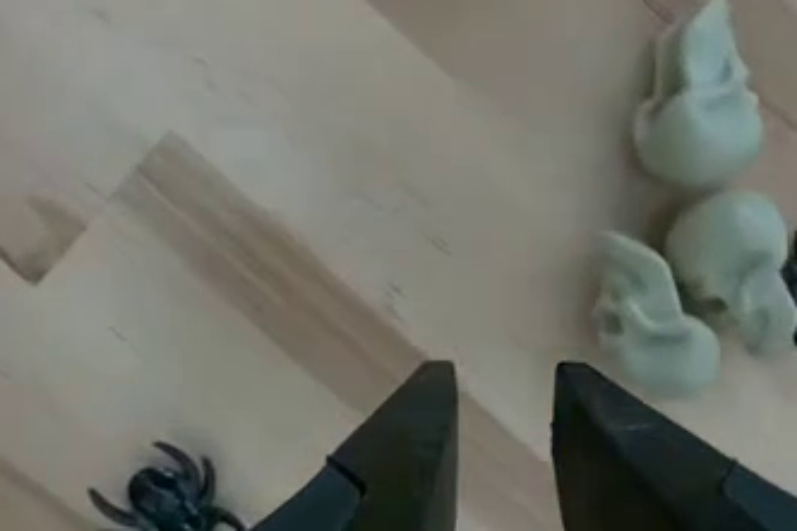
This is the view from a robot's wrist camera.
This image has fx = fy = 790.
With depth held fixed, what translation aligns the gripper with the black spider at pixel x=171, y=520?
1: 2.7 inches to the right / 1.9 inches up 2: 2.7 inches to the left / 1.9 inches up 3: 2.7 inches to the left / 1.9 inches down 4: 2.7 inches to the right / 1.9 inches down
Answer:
3
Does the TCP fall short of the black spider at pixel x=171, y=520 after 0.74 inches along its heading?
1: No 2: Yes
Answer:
2
